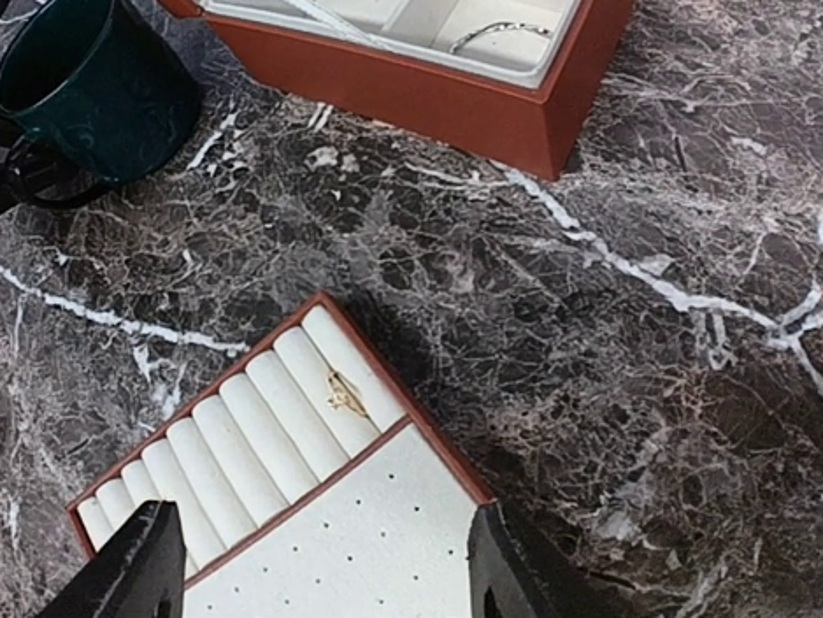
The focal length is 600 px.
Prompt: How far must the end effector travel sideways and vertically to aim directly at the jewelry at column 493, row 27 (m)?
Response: Right: 0.079 meters, up: 0.057 meters.

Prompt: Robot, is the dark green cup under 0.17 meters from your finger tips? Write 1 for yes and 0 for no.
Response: 0

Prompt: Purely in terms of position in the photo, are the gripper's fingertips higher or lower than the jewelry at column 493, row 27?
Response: Lower.

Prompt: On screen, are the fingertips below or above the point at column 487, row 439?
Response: Below.

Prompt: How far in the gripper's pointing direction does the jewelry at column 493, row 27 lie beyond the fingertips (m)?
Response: 0.220 meters.

